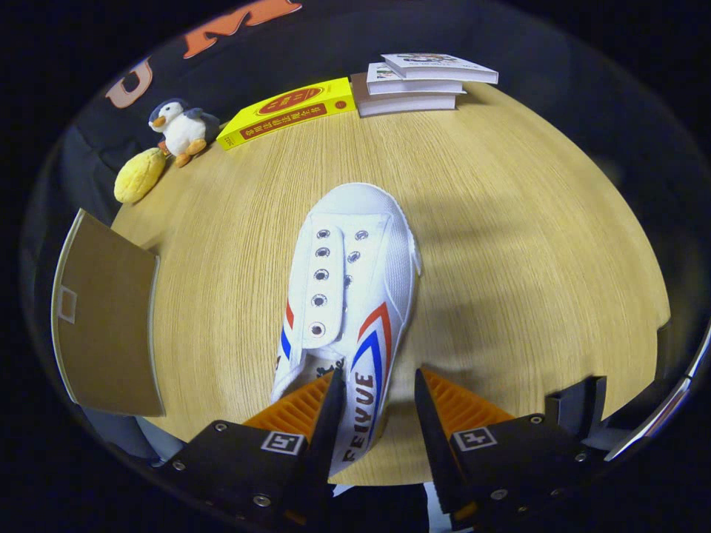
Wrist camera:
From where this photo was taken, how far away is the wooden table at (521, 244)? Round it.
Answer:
18 centimeters or so.
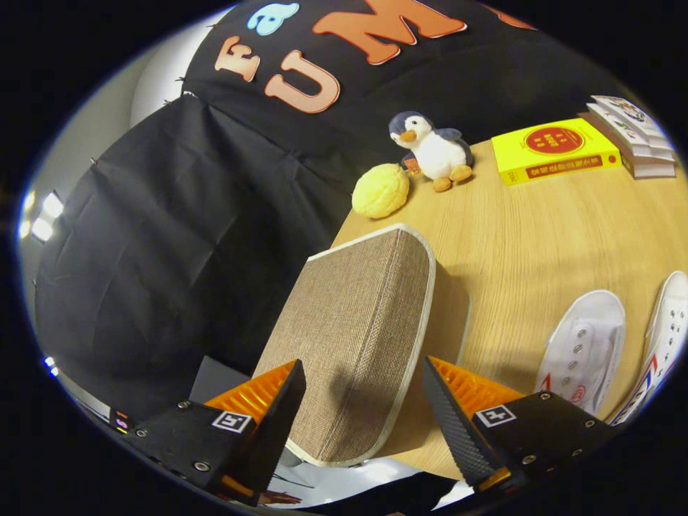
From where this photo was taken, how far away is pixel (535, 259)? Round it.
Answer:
24 centimeters or so.
